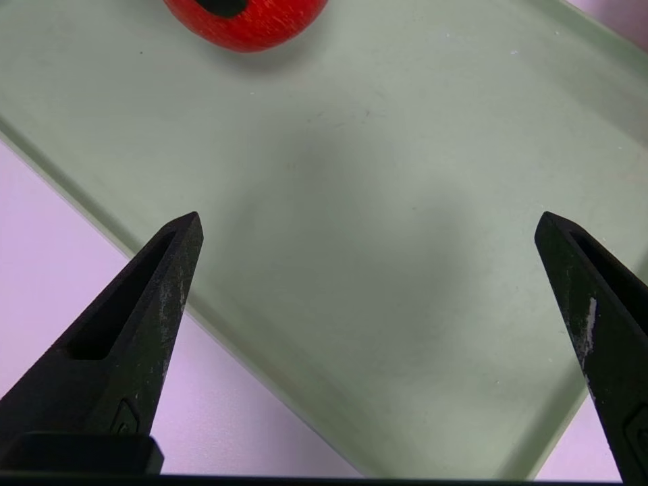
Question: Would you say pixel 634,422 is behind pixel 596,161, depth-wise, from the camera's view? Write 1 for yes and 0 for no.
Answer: 0

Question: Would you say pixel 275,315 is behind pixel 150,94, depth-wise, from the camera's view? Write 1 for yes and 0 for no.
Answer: 0

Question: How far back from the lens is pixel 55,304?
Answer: 21.5 cm

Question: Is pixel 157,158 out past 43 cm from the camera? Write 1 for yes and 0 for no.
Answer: 0

